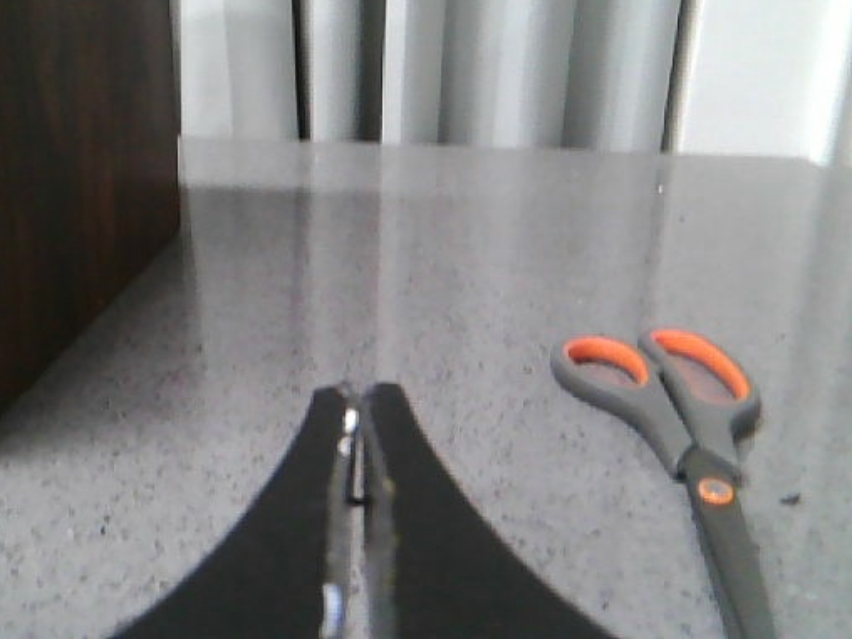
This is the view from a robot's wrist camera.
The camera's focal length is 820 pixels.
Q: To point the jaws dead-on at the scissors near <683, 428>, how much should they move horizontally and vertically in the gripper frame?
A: Right: 119 mm and down: 107 mm
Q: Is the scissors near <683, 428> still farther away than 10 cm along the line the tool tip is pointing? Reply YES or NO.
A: YES
